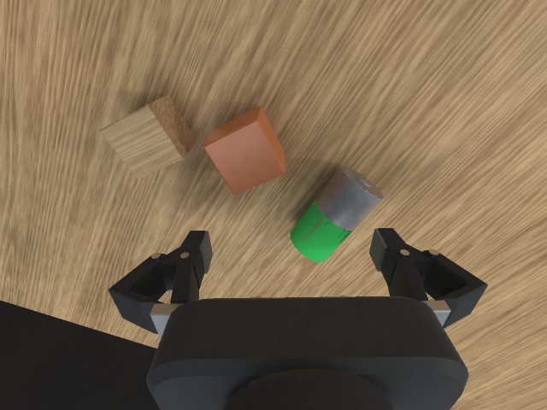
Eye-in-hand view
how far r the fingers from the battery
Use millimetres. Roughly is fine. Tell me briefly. 32 millimeters in a straight line.
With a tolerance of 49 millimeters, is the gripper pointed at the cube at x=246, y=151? no
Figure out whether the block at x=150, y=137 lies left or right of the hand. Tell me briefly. Left, I think.
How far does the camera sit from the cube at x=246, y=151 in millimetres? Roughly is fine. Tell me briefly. About 141 millimeters from the camera.
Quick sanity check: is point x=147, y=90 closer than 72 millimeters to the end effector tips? no
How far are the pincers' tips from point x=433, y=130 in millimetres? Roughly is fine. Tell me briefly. Around 115 millimeters to point x=433, y=130.
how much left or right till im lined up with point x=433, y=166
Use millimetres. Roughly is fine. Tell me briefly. That's 99 millimeters to the right.
